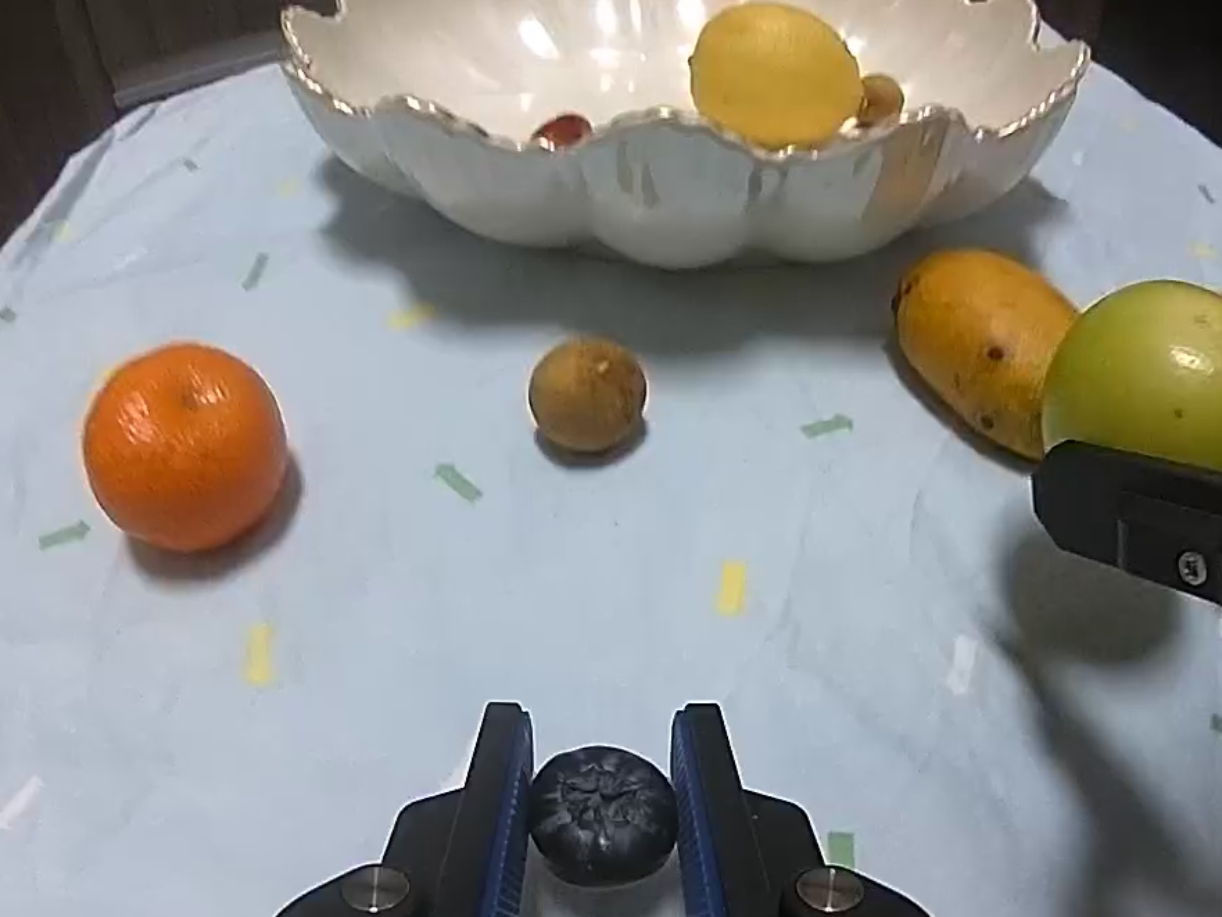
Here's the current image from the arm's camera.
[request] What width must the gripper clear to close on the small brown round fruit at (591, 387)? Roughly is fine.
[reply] Close to 3 centimeters.
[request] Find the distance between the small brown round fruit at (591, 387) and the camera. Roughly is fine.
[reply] The small brown round fruit at (591, 387) sits about 19 centimeters away.
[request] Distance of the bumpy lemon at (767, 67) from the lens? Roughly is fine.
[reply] Somewhere near 25 centimeters.
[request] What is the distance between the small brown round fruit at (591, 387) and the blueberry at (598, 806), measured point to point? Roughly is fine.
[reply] Around 10 centimeters, point to point.
